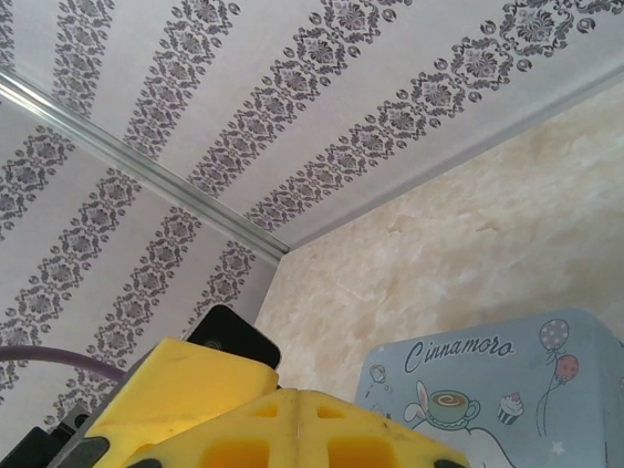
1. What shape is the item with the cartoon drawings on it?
It looks like a rectangular box with rounded corners.
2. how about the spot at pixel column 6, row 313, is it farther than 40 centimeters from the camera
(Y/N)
Y
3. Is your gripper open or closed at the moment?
My gripper looks closed, with its two yellow fingers meeting in the middle.
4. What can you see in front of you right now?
I see a light blue illustrated case marked "Cinnamoro" on a cream, marbled surface, with my yellow gripper in the foreground and patterned wallpaper-like panels behind.
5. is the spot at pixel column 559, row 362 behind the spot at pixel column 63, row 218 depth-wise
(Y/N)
N
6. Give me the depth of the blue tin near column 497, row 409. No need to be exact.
23 centimeters
